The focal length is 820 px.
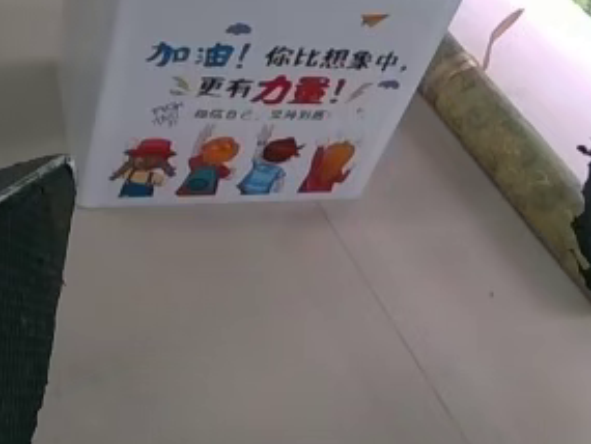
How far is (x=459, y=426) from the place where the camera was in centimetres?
43.4

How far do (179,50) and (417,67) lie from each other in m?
0.140

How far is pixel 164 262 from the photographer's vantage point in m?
0.440

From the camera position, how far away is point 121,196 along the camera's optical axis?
461 millimetres

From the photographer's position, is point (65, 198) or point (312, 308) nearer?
point (65, 198)

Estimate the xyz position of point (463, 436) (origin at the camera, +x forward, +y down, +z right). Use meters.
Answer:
(0.430, 0.106, 0.084)

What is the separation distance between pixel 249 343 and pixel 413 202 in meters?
0.169

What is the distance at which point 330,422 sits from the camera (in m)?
0.409

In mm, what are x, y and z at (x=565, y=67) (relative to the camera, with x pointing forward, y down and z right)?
(686, -133, 229)

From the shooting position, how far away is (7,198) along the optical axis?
0.268 feet

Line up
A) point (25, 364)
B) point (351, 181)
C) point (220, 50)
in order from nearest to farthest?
point (25, 364) → point (220, 50) → point (351, 181)

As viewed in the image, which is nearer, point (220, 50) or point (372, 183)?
point (220, 50)

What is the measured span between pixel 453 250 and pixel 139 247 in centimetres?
19.9

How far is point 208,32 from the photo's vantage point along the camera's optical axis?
1.310 feet

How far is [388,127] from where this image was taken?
0.487m

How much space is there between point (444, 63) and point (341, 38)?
0.640ft

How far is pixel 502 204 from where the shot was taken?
0.560 metres

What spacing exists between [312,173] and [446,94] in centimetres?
15.5

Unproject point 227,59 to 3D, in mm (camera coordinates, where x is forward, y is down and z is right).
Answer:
(415, -86, -36)

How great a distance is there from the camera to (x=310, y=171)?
0.495 m

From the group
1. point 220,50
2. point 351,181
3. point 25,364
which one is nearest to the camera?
point 25,364

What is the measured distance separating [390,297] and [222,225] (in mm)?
105
